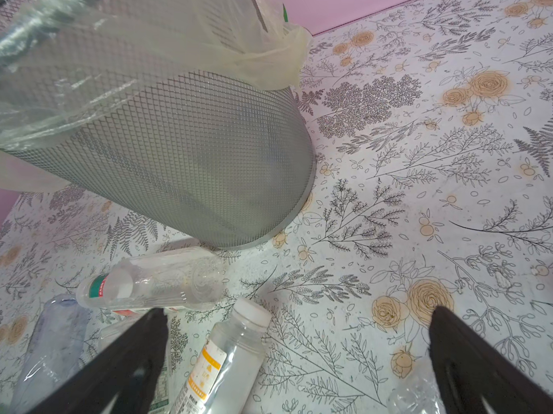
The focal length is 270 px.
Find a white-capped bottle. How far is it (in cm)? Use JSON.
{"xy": [221, 379], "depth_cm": 24.0}
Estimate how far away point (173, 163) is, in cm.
20.9
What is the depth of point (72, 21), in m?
0.119
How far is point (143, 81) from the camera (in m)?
0.155
